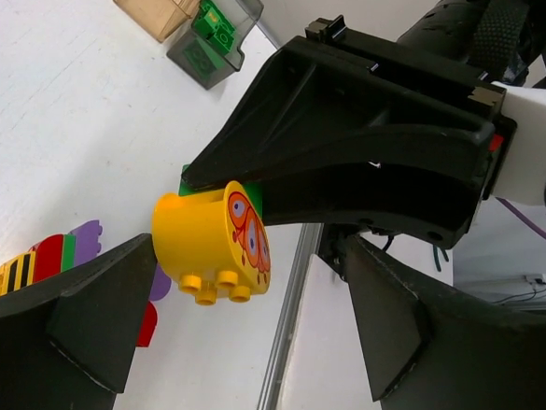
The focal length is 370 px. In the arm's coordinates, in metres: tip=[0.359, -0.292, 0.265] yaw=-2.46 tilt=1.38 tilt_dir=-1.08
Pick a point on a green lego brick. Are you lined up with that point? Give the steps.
Green lego brick: at (69, 241)
Going straight down, the gripper lands at: (247, 244)
Offset right in the picture ≈ -0.006 m
Offset up in the picture ≈ 0.047 m
Picture right, in the arm's axes = (cos(yaw), sin(yaw)) = (cos(-2.46), sin(-2.46)) = (-0.777, -0.630)
Picture up, in the arm's axes = (-sin(yaw), cos(yaw)) = (0.630, -0.777)
Move = offset right * picture right + offset up * picture up = -0.006 * (-0.777, -0.630) + 0.047 * (0.630, -0.777) = (0.034, -0.033) m
New position = tip + move = (0.359, -0.292) + (0.034, -0.033) = (0.393, -0.325) m
Length of the move = sqrt(0.034^2 + (-0.033)^2) = 0.047 m
Lined up (within 0.02 m)? 0.047 >= 0.02, so no
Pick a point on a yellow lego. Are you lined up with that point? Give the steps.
Yellow lego: at (210, 238)
Going straight down, the gripper lands at: (247, 244)
Offset right in the picture ≈ -0.019 m
Offset up in the picture ≈ -0.003 m
Picture right, in the arm's axes = (cos(yaw), sin(yaw)) = (cos(-2.46), sin(-2.46)) = (-0.777, -0.630)
Picture up, in the arm's axes = (-sin(yaw), cos(yaw)) = (0.630, -0.777)
Move = offset right * picture right + offset up * picture up = -0.019 * (-0.777, -0.630) + (-0.003) * (0.630, -0.777) = (0.013, 0.014) m
New position = tip + move = (0.359, -0.292) + (0.013, 0.014) = (0.372, -0.278) m
Length of the move = sqrt(0.013^2 + 0.014^2) = 0.019 m
Lined up (within 0.02 m)? 0.019 < 0.02, so yes
